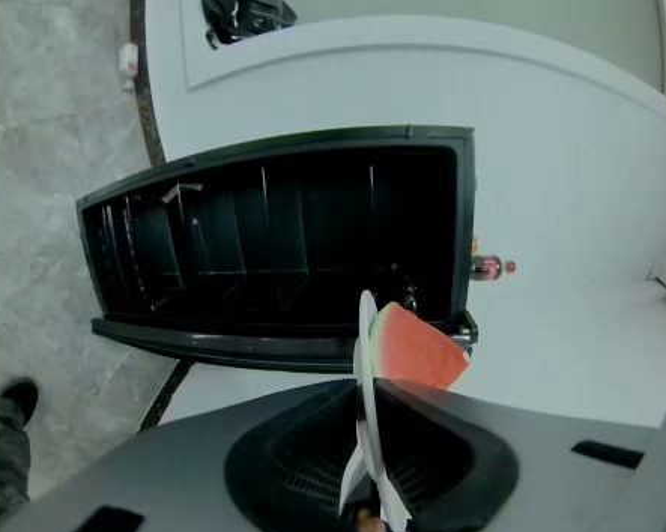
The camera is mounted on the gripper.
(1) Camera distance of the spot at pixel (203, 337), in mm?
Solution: 484 millimetres.
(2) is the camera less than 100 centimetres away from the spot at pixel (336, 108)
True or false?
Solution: True.
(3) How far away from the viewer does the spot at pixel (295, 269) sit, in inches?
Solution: 31.3 inches.
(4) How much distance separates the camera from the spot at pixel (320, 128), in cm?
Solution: 66.2 centimetres.
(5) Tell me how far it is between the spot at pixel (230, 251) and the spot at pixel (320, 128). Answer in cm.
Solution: 52.7 centimetres.
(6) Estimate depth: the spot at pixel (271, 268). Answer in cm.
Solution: 80.7 centimetres.
